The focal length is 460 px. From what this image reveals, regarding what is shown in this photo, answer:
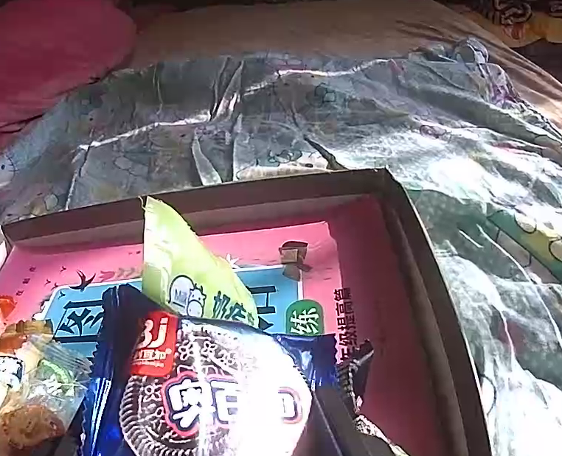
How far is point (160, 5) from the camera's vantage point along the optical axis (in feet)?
5.916

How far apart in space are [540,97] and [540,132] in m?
0.155

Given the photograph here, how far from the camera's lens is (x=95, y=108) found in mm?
608

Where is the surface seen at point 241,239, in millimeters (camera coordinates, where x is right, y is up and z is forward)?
(-26, -8, 301)

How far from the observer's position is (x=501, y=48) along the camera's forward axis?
0.731m

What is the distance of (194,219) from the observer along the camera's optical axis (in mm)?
316

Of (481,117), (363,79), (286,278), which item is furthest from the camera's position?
(363,79)

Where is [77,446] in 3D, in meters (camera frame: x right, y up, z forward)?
(-0.041, -0.045, 0.079)

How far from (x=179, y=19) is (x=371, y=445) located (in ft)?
5.563

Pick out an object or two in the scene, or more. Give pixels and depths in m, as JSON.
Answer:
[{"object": "blue cookie pack", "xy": [212, 412], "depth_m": 0.093}, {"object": "patterned green quilt", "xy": [551, 280], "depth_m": 0.228}]

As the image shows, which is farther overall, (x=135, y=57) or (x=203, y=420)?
(x=135, y=57)

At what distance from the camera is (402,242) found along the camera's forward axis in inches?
10.34

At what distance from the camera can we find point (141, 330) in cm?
10.5

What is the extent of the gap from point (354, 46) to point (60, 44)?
573 millimetres

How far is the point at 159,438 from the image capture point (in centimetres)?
8.7

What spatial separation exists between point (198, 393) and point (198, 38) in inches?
45.46

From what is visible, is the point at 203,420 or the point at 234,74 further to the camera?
the point at 234,74

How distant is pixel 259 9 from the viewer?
4.764ft
